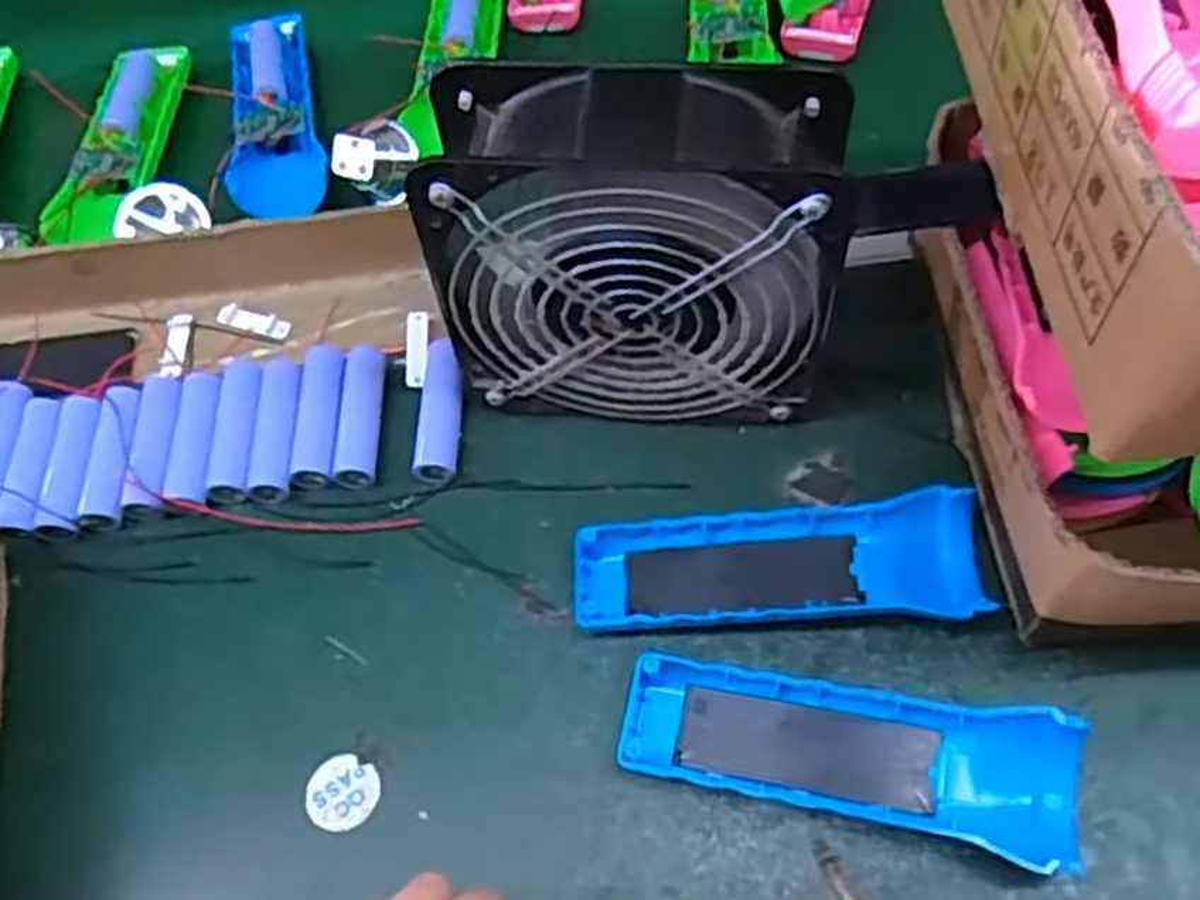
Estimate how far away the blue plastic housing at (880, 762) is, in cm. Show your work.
Endpoints: (628, 688), (1076, 801)
Real size ≈ 16.2 cm
Size in the image = sqrt((1076 - 628)^2 + (801 - 688)^2) = 462 px
Focal length ≈ 1010 px
Distance from the camera = focal length * real size / size in the image = 1010 * 16.2 / 462 = 35.4 cm
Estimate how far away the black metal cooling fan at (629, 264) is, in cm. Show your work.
Endpoints: (410, 216), (848, 216)
Real size ≈ 16.9 cm
Size in the image = 848 - 410 = 438 px
Distance from the camera = focal length * real size / size in the image = 1010 * 16.9 / 438 = 39.0 cm
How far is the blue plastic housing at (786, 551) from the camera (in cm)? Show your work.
Endpoints: (574, 564), (977, 553)
Real size ≈ 15.8 cm
Size in the image = sqrt((977 - 574)^2 + (564 - 553)^2) = 403 px
Distance from the camera = focal length * real size / size in the image = 1010 * 15.8 / 403 = 39.6 cm
